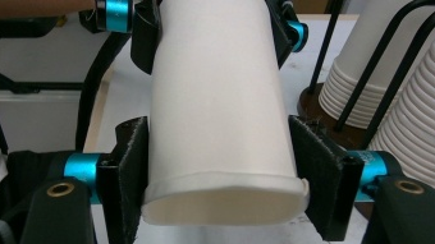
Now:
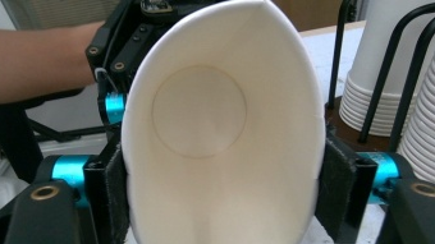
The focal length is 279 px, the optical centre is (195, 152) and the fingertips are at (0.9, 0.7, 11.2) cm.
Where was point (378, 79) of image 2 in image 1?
[365, 69]
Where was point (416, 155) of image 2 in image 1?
[391, 148]
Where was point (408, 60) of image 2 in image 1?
[403, 51]
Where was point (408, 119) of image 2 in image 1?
[389, 112]
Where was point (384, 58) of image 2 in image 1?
[376, 47]
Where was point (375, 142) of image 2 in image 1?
[350, 132]
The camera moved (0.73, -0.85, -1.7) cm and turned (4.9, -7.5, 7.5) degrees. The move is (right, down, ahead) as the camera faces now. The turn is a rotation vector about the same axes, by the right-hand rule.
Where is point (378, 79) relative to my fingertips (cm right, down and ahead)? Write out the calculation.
In image 1: (365, 69)
Lens distortion: small
Corrected for the turn = (365, 69) rotated by (-4.9, 7.5, -7.5) degrees = (402, 63)
Parallax in x = 402 - 378 = 24 px
Pixels from centre = 402 - 195 = 207 px
Depth = (focal length × move right - pixels from centre × move ahead) / parallax = (279 × 0.73 - 207 × (-1.7)) / 24 = (203.67 - (-351.9)) / 24 = 555.57 / 24 = 23.1 cm
Right of the camera ≈ 15.2 cm
Down from the camera ≈ -6.2 cm
From the fingertips = (right, down, depth) - fingertips = (15.2, -6.2, 23.1) - (0.9, 0.7, 11.2) = (14.3, -6.9, 11.9) cm
Would the fingertips close on that exact spot? no
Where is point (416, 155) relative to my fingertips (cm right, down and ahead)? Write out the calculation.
In image 1: (391, 148)
Lens distortion: small
Corrected for the turn = (391, 148) rotated by (-4.9, 7.5, -7.5) degrees = (450, 142)
Parallax in x = 450 - 416 = 34 px
Pixels from centre = 450 - 195 = 255 px
Depth = (focal length × move right - pixels from centre × move ahead) / parallax = (279 × 0.73 - 255 × (-1.7)) / 34 = (203.67 - (-433.5)) / 34 = 637.17 / 34 = 18.7 cm
Right of the camera ≈ 15.0 cm
Down from the camera ≈ 0.2 cm
From the fingertips = (right, down, depth) - fingertips = (15.0, 0.2, 18.7) - (0.9, 0.7, 11.2) = (14.1, -0.5, 7.5) cm
Would the fingertips close on that exact spot? no
